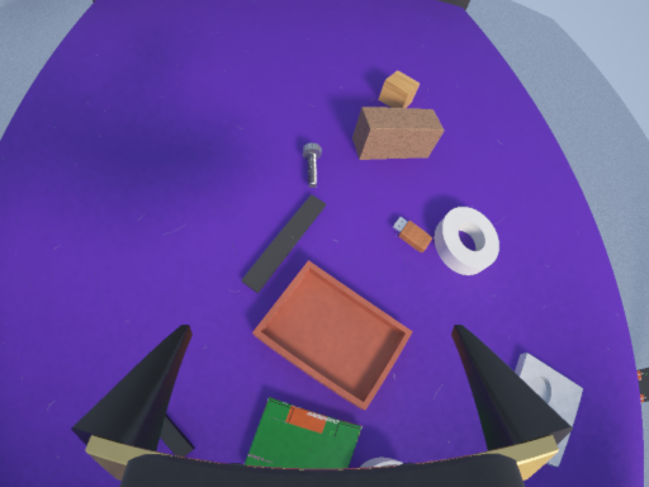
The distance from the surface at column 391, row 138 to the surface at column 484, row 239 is 13.7 cm.
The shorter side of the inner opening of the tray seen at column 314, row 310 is 6.5 cm.
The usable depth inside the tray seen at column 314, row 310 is 1.0 cm.
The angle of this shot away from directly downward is 26 deg.
